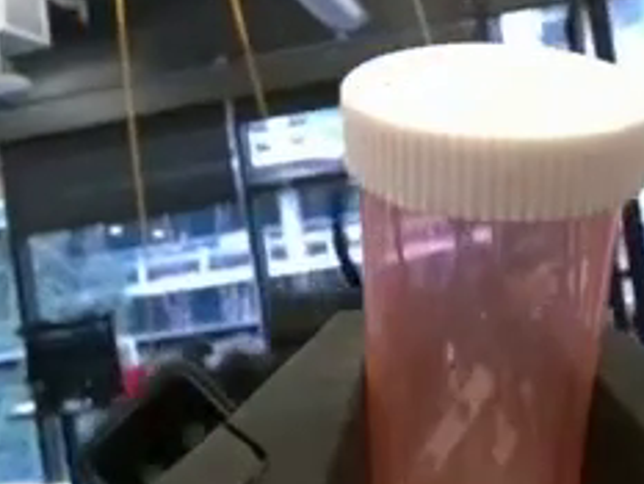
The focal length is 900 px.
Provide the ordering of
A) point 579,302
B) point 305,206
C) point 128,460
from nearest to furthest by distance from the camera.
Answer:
1. point 579,302
2. point 128,460
3. point 305,206

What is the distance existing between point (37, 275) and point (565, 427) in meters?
5.15

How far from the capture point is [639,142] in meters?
0.07

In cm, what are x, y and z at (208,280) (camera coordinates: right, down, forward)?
(-59.6, 20.0, 481.7)

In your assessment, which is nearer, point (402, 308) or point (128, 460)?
point (402, 308)

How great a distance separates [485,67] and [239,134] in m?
4.80

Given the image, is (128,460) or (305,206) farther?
(305,206)

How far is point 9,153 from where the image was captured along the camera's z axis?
16.539ft

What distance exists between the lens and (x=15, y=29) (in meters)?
4.68

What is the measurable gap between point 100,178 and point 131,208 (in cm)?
24.4

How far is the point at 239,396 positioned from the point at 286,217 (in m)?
4.50

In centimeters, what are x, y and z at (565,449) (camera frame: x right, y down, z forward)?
(2.3, 1.9, 8.3)

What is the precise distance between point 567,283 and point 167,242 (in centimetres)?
485.8

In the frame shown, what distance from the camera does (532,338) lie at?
7.6 centimetres

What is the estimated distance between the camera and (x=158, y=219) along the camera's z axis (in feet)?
16.00

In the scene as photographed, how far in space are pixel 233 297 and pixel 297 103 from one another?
3.564 feet

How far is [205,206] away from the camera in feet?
15.89

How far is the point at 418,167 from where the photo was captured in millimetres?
72

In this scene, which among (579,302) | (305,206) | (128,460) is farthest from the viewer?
(305,206)

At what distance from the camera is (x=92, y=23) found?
16.390 ft

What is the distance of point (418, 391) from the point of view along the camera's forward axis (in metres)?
0.08

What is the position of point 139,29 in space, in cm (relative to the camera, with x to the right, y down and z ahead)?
(-100.4, -117.9, 495.3)
